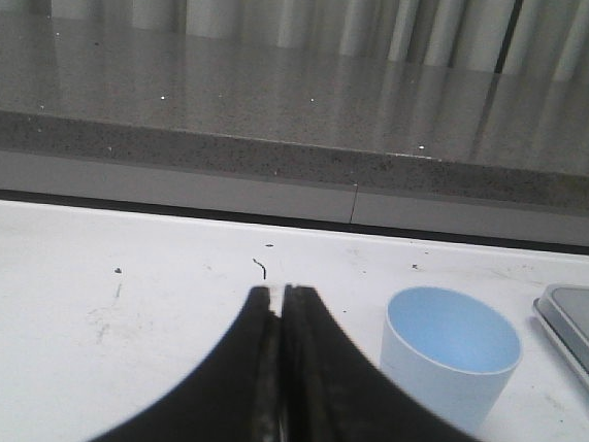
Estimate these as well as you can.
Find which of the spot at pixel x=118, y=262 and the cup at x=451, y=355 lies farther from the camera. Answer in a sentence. Between the cup at x=451, y=355 and the spot at pixel x=118, y=262, the one that lies farther from the camera is the spot at pixel x=118, y=262.
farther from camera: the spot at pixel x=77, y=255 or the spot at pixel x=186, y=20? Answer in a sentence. Between the spot at pixel x=77, y=255 and the spot at pixel x=186, y=20, the greater distance from the camera belongs to the spot at pixel x=186, y=20.
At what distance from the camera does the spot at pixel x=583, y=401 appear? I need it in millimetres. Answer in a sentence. Measured from the camera, the spot at pixel x=583, y=401 is 371 millimeters away.
